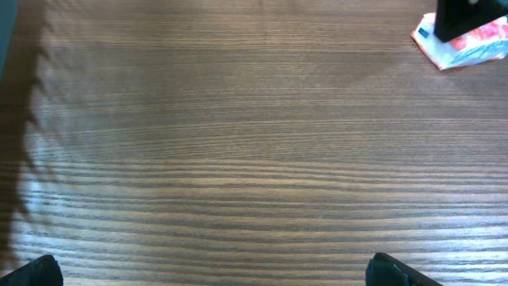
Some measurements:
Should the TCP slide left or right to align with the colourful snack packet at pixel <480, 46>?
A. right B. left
A

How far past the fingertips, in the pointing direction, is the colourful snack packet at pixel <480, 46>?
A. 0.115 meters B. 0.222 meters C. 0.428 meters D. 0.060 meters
B

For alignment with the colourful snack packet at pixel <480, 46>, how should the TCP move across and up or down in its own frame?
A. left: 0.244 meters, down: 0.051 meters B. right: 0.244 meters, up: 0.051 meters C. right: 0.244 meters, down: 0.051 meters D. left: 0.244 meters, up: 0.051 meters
B

